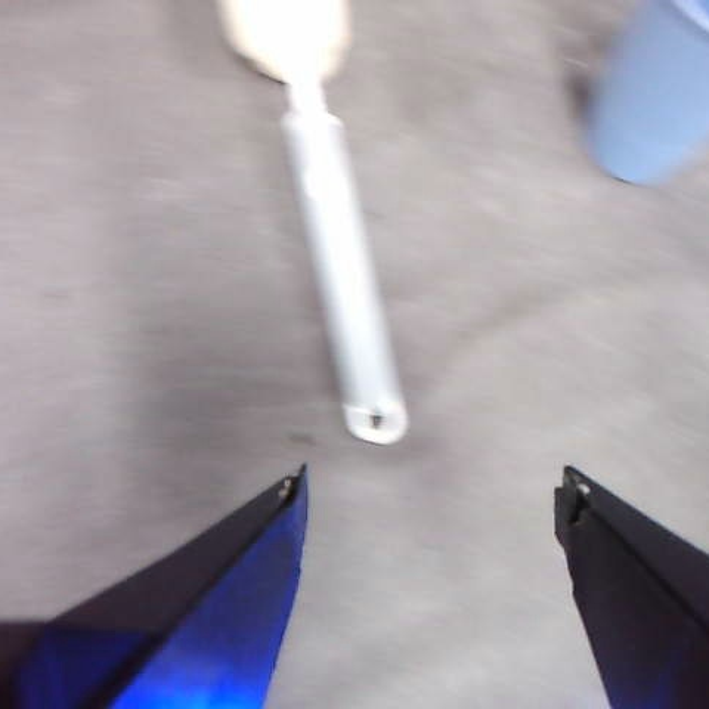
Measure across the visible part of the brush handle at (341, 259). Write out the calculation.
Actual span ≈ 16.7 cm
Edges: (308, 109), (382, 444)
Span in pixels = √((382 − 308)² + (444 − 109)²) = 343 px
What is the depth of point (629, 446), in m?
0.313
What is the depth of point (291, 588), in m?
0.120
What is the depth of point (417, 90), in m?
0.375
